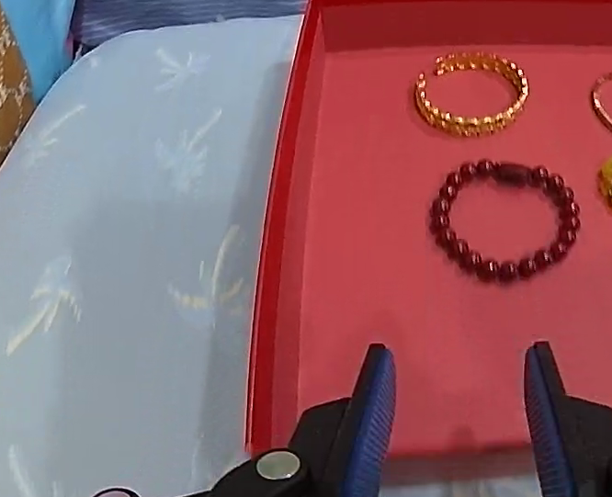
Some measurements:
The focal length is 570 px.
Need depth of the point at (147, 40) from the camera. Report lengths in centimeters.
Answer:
36 cm
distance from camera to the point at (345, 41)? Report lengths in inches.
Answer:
12 in
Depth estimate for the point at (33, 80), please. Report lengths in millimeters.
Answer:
344 mm
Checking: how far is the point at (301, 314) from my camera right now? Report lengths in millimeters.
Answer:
217 mm
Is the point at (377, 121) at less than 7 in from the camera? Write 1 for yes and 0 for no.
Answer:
0
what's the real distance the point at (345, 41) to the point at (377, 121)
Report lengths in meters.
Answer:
0.06 m
